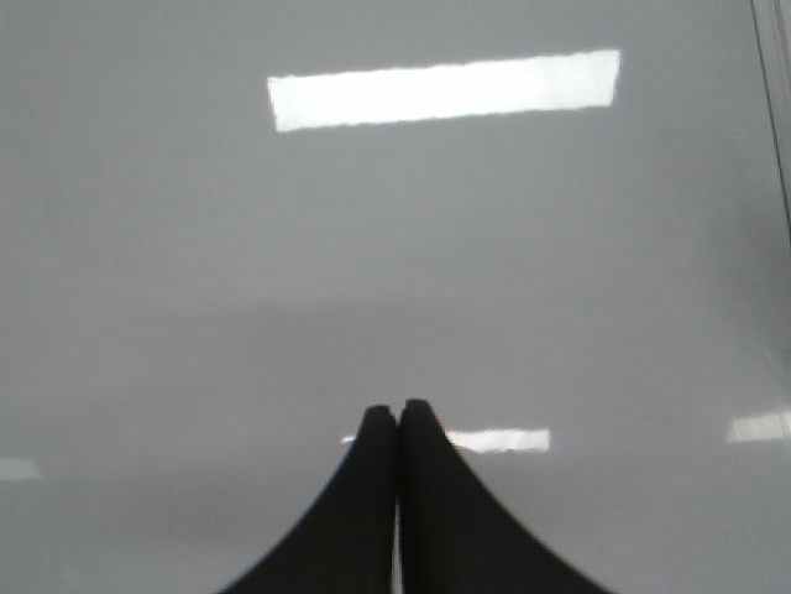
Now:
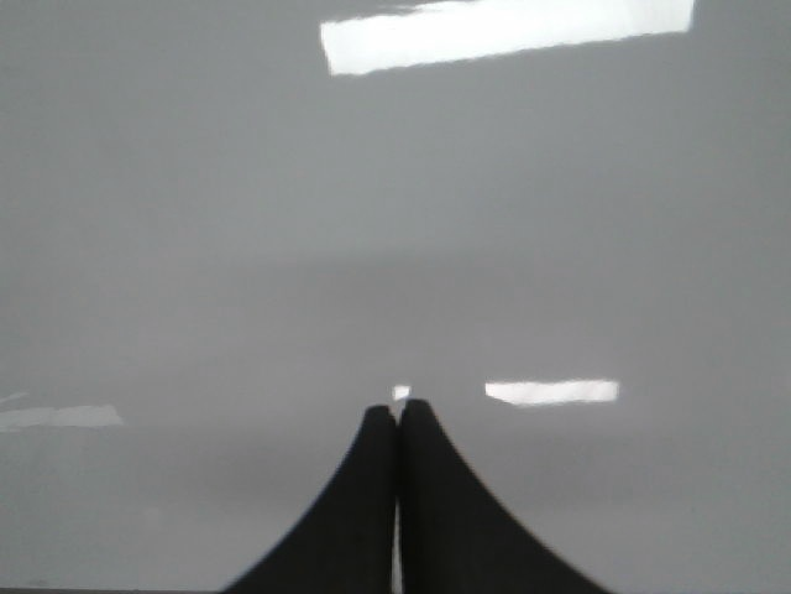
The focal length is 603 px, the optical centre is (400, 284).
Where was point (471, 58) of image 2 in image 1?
[411, 121]
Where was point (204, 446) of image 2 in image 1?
[126, 499]
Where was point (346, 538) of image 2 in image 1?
on the gripper
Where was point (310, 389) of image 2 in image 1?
[241, 439]
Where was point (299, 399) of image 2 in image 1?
[229, 449]
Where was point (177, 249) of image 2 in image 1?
[110, 294]
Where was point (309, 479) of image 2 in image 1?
[236, 534]
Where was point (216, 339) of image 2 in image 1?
[146, 387]
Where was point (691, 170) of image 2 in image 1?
[612, 233]
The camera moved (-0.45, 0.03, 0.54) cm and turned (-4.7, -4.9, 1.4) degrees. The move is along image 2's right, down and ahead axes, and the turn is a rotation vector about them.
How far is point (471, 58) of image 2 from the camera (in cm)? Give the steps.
Match in image 1: (411, 121)
Lens distortion: small
With the camera's turn undone = (411, 121) rotated by (4.7, 4.9, -1.4) degrees = (459, 65)
Disparity in x = 459 - 471 = -12 px
Pixels from centre = 459 - 400 = 59 px
Depth = (focal length * move right - pixels from centre * move ahead) / disparity = (603 * (-0.45) - 59 * 0.54) / (-12) = (-271.35 - 31.86) / (-12) = -303.21 / (-12) = 25.3 cm
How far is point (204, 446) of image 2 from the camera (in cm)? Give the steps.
Match in image 1: (126, 499)
Lens distortion: small
With the camera's turn undone = (126, 499) rotated by (4.7, 4.9, -1.4) degrees = (196, 444)
Disparity in x = 196 - 204 = -8 px, too small to triangulate
Depth ~ 24.4 cm
